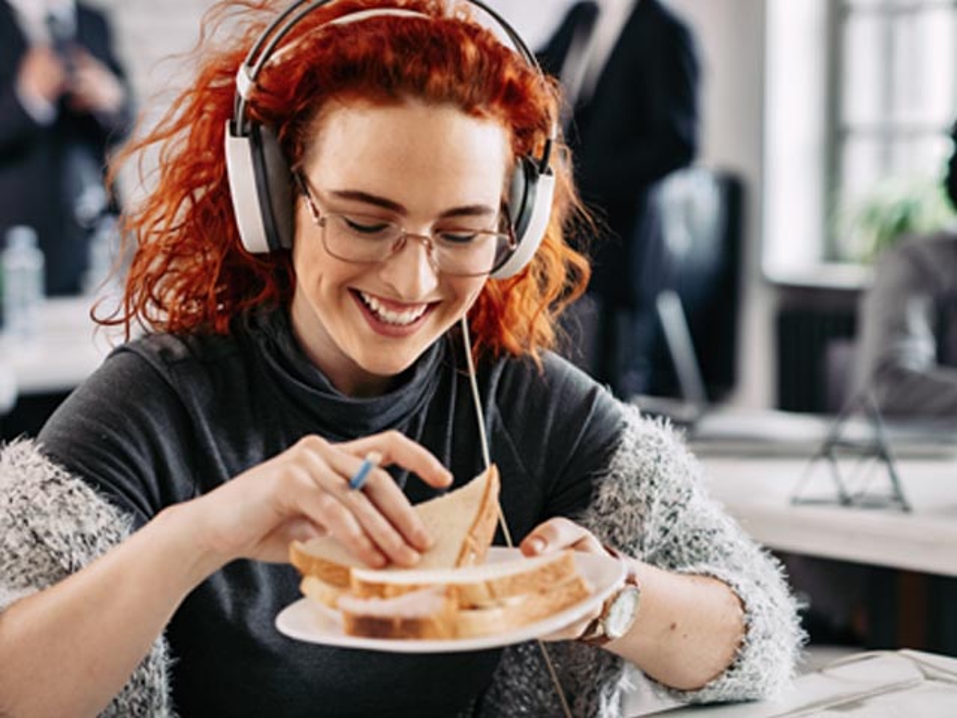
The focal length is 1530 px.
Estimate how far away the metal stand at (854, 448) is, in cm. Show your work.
Edges: (865, 389), (865, 509)
Physical span ≈ 16.5 cm
Span in pixels = 509 - 389 = 120 px
Depth = focal length · physical span / span in pixels = 1530 · 16.5 / 120 = 210.4 cm
